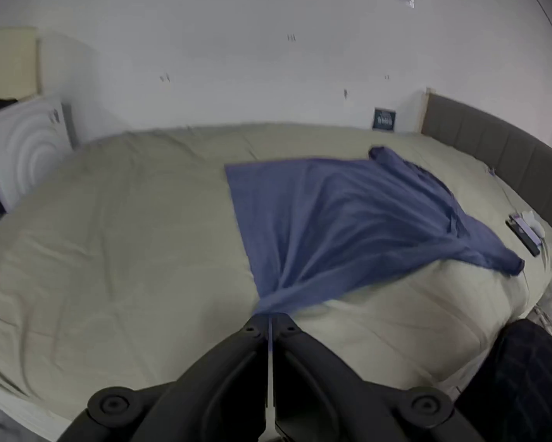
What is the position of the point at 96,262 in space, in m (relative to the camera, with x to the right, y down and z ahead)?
(-0.289, 0.068, 0.274)

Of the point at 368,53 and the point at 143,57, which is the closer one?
the point at 143,57

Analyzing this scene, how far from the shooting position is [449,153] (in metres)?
0.86

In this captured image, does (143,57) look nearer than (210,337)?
No

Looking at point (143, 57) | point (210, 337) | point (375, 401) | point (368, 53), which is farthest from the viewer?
point (368, 53)

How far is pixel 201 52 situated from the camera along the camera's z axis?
0.84 m

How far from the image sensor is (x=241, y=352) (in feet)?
0.24

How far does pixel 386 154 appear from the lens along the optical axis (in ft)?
2.03

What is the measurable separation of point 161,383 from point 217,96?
3.832 feet

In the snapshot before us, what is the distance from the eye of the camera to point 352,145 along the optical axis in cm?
79.2

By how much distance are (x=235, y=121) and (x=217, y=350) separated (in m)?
1.18

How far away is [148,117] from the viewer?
968 millimetres

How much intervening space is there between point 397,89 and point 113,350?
5.431 feet

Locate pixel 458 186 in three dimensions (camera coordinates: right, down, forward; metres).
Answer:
(0.641, -0.120, 0.595)

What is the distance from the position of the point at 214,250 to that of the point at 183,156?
16.13 inches

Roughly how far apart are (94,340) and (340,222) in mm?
413

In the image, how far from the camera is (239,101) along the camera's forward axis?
3.369 feet

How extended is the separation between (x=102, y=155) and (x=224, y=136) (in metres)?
0.49

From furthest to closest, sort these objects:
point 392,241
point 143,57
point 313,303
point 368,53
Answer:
point 368,53 → point 143,57 → point 392,241 → point 313,303

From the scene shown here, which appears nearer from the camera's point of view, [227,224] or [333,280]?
[333,280]

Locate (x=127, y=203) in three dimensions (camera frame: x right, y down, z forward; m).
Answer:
(-0.316, -0.038, 0.401)

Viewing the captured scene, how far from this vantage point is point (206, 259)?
0.31m

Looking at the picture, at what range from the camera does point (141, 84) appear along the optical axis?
2.815 ft
